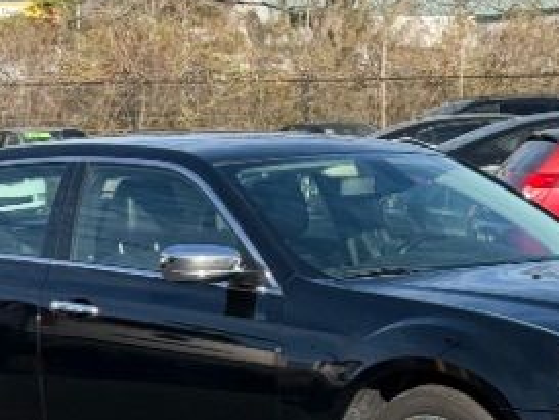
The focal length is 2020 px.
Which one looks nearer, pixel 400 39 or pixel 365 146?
pixel 365 146

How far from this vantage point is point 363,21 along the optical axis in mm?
48688

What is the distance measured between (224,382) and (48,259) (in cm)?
111

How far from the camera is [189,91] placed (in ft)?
140

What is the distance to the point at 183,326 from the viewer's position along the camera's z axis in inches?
278

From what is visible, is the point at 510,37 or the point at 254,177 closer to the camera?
the point at 254,177

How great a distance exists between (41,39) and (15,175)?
41.4 m

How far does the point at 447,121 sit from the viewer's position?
22708 mm

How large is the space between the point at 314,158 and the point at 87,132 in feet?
111

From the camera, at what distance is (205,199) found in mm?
7354

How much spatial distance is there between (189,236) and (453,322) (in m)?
1.34

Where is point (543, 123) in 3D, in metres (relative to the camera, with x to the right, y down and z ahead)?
(2.52, -0.82, 19.28)

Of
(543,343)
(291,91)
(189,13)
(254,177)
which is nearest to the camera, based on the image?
(543,343)

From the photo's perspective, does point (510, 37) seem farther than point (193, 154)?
Yes

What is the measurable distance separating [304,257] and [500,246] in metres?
0.88

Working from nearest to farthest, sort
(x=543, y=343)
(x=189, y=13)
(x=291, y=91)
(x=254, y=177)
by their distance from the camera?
(x=543, y=343) → (x=254, y=177) → (x=291, y=91) → (x=189, y=13)

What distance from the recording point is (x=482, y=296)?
6.61m

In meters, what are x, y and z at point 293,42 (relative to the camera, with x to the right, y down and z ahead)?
(0.35, -4.00, 48.53)

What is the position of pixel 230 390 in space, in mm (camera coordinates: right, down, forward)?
(-168, 613, 6882)

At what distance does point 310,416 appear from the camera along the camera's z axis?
6.68 meters

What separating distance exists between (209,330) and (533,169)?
31.9 ft

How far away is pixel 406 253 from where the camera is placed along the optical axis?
7.26 metres

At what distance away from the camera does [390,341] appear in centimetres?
650
